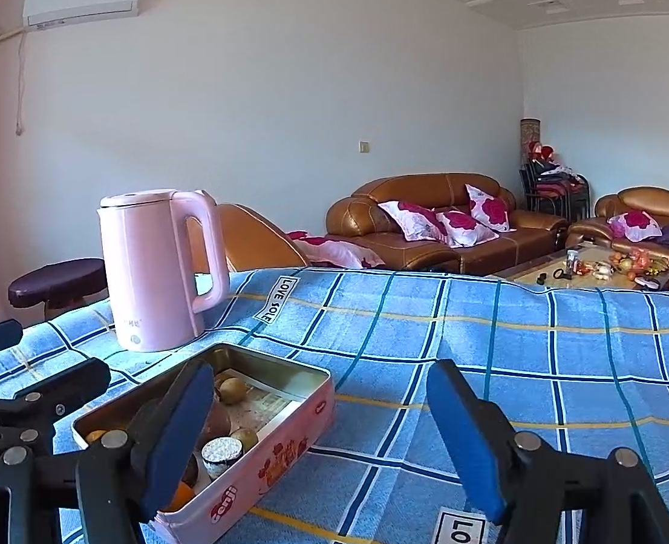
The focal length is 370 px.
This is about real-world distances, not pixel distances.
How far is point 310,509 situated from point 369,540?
5.1 centimetres

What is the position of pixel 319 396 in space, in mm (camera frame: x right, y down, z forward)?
(-12, 104, 301)

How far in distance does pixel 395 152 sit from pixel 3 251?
3065mm

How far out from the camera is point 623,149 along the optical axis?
2923mm

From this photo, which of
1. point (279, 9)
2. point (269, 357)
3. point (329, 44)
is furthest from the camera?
point (329, 44)

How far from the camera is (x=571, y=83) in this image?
3.230m

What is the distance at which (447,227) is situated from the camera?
2.513 m

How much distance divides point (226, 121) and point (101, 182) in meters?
0.920

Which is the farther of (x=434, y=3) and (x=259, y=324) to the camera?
(x=434, y=3)

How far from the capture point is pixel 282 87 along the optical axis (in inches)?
94.87

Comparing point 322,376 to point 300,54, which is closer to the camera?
point 322,376

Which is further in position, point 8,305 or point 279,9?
point 279,9

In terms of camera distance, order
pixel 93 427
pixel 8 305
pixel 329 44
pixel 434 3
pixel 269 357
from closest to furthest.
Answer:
pixel 93 427 → pixel 269 357 → pixel 8 305 → pixel 329 44 → pixel 434 3

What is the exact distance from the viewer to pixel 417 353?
0.419 metres

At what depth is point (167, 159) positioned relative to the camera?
211.6 centimetres

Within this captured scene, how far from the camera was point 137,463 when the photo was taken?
0.069 m

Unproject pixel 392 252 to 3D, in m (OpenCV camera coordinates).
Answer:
(0.335, -0.113, 2.111)

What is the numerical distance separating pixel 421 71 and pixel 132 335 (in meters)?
3.392

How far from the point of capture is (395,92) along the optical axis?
290.8 centimetres

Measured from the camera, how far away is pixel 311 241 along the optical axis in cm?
175.8

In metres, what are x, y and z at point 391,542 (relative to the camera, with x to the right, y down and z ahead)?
(0.038, 0.173, 0.190)

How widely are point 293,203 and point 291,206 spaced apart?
2.9 centimetres

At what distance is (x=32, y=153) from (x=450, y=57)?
368.1 centimetres
